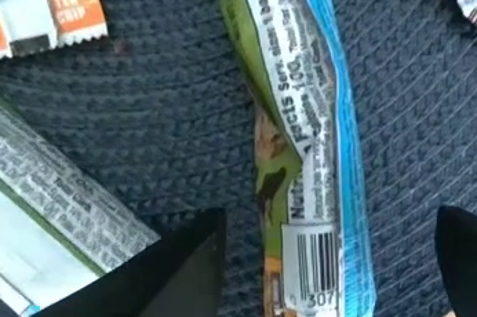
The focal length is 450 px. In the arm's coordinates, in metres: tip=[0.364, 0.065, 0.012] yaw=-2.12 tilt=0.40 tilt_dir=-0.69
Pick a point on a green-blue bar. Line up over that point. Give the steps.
Green-blue bar: at (308, 186)
Spot straight below the gripper: (333, 223)
Offset right in the picture ≈ -0.008 m
Offset up in the picture ≈ 0.009 m
Picture right, in the arm's axes = (cos(yaw), sin(yaw)) = (cos(-2.12), sin(-2.12)) = (-0.522, -0.853)
Picture up, in the arm's axes = (-sin(yaw), cos(yaw)) = (0.853, -0.522)
Move = offset right * picture right + offset up * picture up = -0.008 * (-0.522, -0.853) + 0.009 * (0.853, -0.522) = (0.012, 0.002) m
Goal = tip + move = (0.364, 0.065) + (0.012, 0.002) = (0.376, 0.067) m
Length of the move = sqrt(0.012^2 + 0.002^2) = 0.012 m
Lined up already (within 0.02 m)? 0.012 < 0.02, so yes
